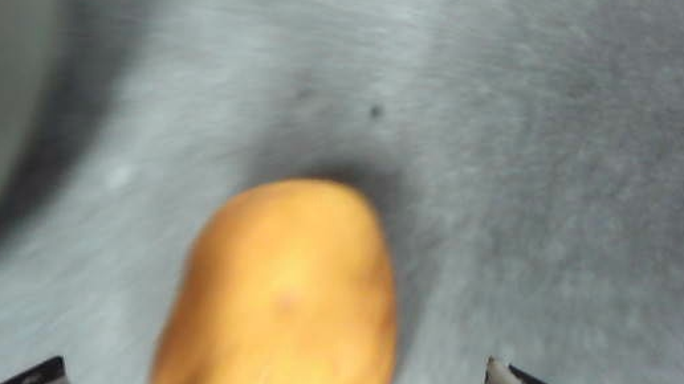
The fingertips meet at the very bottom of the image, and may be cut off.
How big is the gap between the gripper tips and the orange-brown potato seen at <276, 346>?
That's about 0.6 cm.
